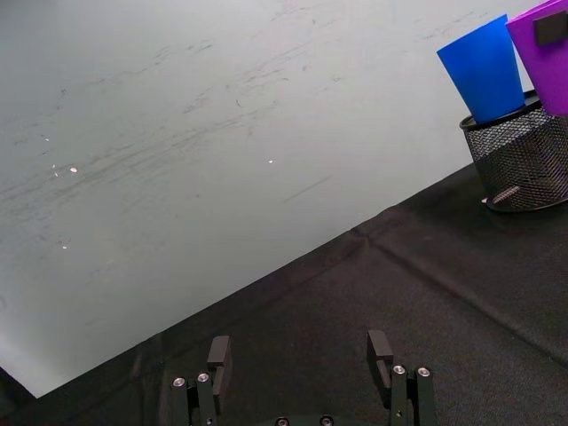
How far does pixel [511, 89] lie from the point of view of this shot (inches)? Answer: About 11.8 inches.
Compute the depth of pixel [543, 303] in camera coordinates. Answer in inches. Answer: About 10.2 inches.
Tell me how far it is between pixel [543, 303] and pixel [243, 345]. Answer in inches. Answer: About 10.0 inches.
